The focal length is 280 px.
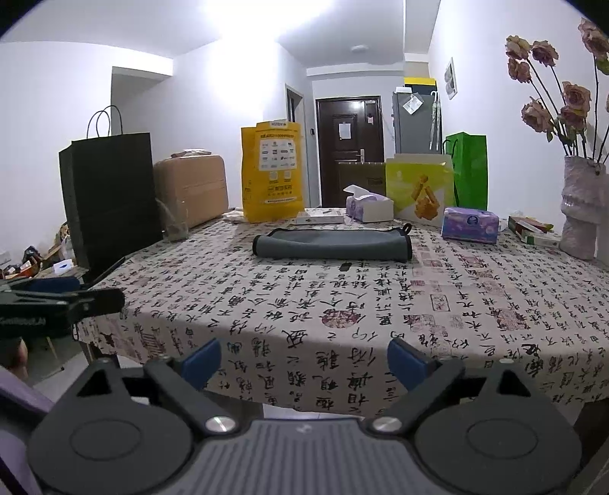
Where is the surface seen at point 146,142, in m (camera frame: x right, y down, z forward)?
(-0.431, -0.358, 0.619)

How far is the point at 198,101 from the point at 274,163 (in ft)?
9.763

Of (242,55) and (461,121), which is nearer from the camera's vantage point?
(461,121)

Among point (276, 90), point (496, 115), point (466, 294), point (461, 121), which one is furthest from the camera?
point (276, 90)

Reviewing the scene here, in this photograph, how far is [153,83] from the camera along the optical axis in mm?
2809

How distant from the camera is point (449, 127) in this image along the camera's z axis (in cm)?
226.5

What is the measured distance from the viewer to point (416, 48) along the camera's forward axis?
8.496 ft

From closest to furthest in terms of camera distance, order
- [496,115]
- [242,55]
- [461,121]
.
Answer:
1. [496,115]
2. [461,121]
3. [242,55]

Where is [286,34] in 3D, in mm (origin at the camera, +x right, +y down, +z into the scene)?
(-240, -3035, 2599)

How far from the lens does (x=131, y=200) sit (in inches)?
24.26

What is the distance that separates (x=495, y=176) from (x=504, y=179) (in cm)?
15.5

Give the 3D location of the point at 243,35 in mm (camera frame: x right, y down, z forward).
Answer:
(-745, -2843, 2394)

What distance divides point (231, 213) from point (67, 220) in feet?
1.783

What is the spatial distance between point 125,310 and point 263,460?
1.336 feet

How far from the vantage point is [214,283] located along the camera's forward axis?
1.394 feet

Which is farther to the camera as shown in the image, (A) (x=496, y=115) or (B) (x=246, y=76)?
(B) (x=246, y=76)

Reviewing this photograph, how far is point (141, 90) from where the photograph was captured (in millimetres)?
2876

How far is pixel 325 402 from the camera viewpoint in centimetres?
28.7

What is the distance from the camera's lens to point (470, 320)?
0.280 m

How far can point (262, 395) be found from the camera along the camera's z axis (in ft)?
1.050

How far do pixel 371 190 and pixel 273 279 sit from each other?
1170mm

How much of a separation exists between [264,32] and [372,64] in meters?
2.110

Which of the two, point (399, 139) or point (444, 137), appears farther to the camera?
point (399, 139)
